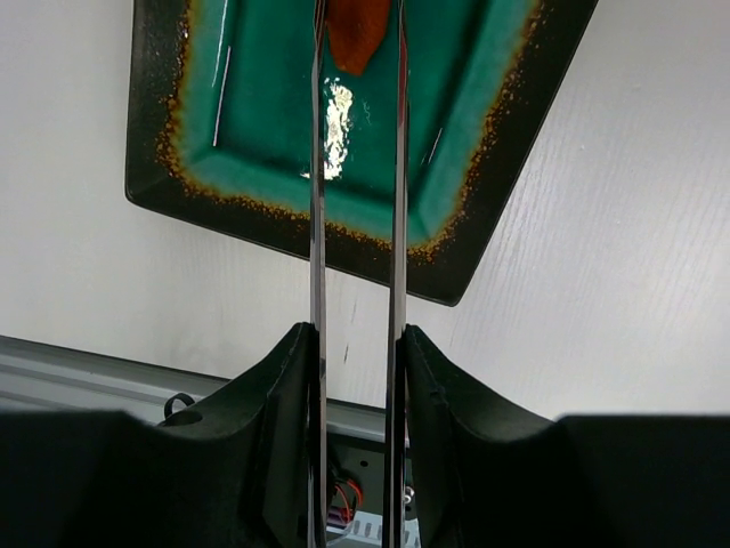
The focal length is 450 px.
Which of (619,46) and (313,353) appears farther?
(619,46)

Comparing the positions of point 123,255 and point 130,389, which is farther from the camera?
point 130,389

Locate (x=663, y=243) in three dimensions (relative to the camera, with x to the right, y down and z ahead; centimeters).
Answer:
(16.9, -2.0, 25.1)

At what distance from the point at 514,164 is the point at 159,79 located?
0.625 ft

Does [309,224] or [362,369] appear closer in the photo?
[309,224]

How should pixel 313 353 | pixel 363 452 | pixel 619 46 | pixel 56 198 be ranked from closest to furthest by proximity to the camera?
pixel 313 353, pixel 619 46, pixel 56 198, pixel 363 452

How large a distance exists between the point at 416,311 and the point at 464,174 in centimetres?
9.6

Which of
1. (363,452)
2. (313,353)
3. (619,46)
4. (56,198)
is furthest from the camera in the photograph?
(363,452)

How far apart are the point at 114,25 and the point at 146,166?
7.6cm

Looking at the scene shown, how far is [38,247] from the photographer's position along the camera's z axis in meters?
0.31

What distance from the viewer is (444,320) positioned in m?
0.29

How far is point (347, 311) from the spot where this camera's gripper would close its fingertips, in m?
0.15

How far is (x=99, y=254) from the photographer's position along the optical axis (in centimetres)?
30.5

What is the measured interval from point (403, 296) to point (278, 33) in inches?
6.17

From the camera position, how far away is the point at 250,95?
0.24 metres

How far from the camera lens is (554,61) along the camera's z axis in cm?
20.4

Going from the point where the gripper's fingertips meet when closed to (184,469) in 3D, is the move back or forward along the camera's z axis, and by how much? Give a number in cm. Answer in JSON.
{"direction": "back", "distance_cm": 11.5}

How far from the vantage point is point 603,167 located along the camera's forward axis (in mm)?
238

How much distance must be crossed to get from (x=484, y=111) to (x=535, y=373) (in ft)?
0.57

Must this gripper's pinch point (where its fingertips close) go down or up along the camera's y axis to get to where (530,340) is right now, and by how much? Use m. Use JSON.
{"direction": "down", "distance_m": 0.021}

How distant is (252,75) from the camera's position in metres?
0.23

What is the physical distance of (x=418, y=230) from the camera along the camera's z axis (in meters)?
0.25

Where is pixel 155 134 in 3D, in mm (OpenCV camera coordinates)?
(-116, -79, 243)

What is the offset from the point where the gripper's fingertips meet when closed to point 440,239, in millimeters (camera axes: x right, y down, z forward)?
(44, -41, 102)

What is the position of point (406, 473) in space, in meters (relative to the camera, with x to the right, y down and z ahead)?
(0.007, 0.035, 0.079)

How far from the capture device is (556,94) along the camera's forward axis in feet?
0.69

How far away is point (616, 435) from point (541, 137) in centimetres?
23.4
